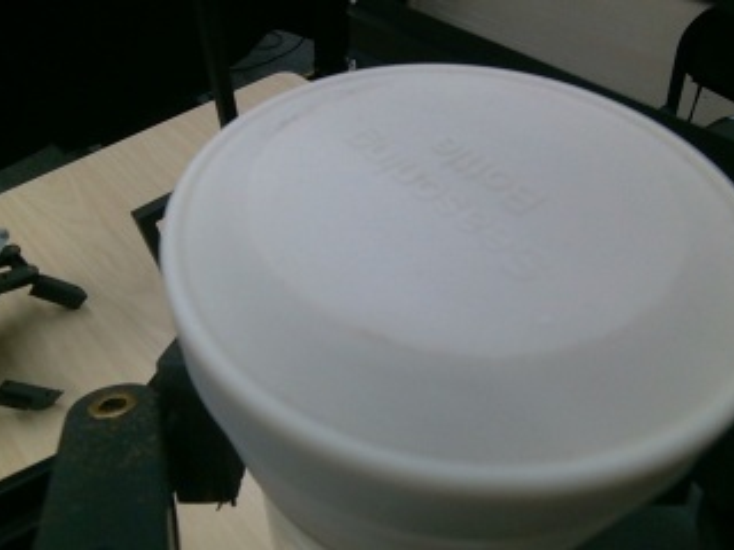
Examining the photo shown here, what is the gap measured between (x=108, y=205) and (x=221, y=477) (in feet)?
1.672

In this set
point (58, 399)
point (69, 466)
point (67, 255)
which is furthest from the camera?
point (67, 255)

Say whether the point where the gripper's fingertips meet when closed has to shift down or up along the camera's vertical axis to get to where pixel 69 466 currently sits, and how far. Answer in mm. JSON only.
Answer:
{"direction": "down", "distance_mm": 19}

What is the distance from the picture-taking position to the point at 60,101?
1232 millimetres

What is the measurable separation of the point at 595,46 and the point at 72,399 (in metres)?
1.629

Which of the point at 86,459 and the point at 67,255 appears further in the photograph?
the point at 67,255

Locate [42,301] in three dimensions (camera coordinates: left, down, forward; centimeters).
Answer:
(28.7, 2.3, 43.8)

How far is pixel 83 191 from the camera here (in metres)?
0.532

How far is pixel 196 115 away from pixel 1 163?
0.911 metres

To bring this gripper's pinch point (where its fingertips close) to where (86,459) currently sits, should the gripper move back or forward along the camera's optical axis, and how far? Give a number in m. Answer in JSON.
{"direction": "back", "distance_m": 0.045}

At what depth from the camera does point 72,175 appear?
0.550 m

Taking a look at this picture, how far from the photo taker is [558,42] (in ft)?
5.117

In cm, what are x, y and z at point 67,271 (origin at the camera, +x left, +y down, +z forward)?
(27.8, -0.3, 46.0)

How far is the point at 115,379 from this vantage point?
1.280ft

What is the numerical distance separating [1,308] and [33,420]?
0.124m

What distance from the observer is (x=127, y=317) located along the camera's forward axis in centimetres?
42.9

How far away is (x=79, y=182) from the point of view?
543 millimetres

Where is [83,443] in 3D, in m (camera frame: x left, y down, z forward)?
(0.040, 0.024, 0.070)

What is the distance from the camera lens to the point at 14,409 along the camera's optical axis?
1.156ft

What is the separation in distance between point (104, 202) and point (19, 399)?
0.242m

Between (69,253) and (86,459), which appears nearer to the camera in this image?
(86,459)

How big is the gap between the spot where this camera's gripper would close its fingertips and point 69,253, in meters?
0.468

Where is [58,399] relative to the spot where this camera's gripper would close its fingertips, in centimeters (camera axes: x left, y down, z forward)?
(24.4, 8.9, 26.5)

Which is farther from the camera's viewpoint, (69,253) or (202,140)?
(202,140)

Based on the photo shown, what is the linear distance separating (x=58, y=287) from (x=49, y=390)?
93 mm

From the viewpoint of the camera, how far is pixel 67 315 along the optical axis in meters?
0.429

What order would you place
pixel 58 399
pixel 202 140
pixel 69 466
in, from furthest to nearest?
pixel 202 140 → pixel 58 399 → pixel 69 466
